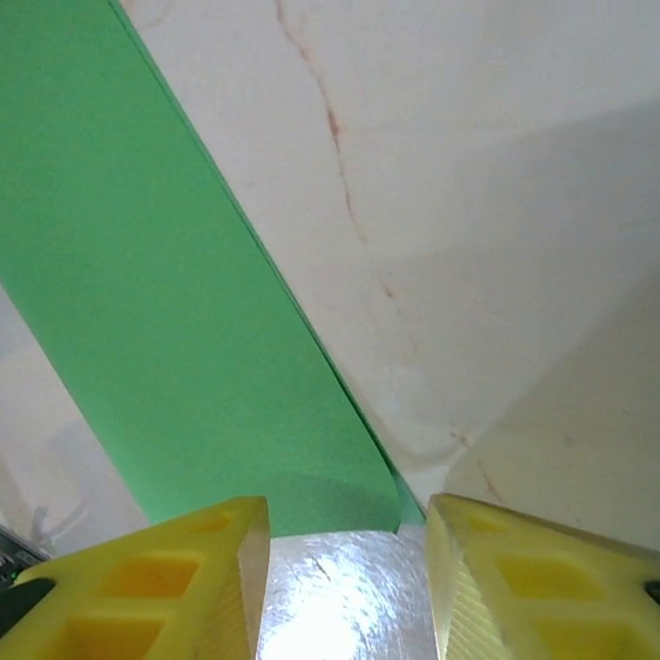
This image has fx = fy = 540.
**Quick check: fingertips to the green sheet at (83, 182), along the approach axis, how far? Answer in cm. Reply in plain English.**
In the pointing direction, the distance still to close between the jaws and the green sheet at (83, 182) is 4.0 cm.

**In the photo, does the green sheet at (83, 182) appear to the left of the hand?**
yes

